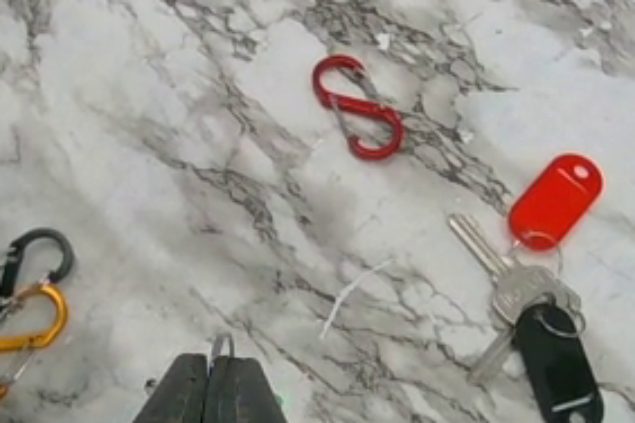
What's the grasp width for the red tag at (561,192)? 22 millimeters
